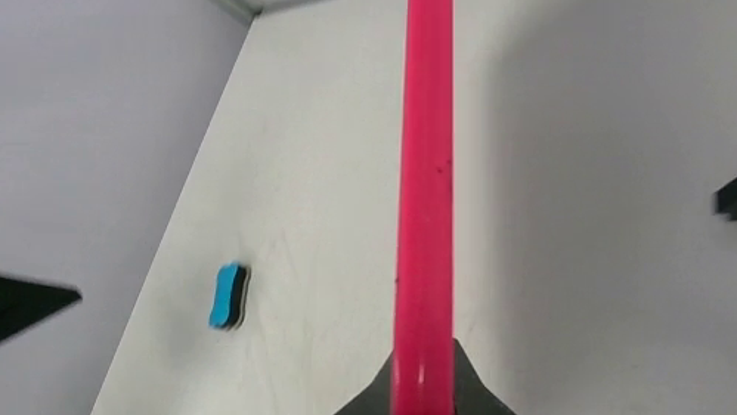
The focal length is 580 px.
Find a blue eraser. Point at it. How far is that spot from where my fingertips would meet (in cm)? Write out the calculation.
Where the fingertips would meet: pixel (427, 350), depth ≈ 14.9 cm
Blue eraser: pixel (226, 315), depth ≈ 60.7 cm
Forward = object depth - fingertip depth = 60.7 - 14.9 = 45.8 cm
Right of the fingertips ≈ -21.6 cm
Down from the fingertips ≈ 1.7 cm
Straight-line distance = √(forward² + right² + down²) = √(45.8² + (-21.6)² + 1.7²) = 50.7 cm
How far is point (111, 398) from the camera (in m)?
0.78
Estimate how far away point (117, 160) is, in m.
0.82
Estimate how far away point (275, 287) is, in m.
0.60
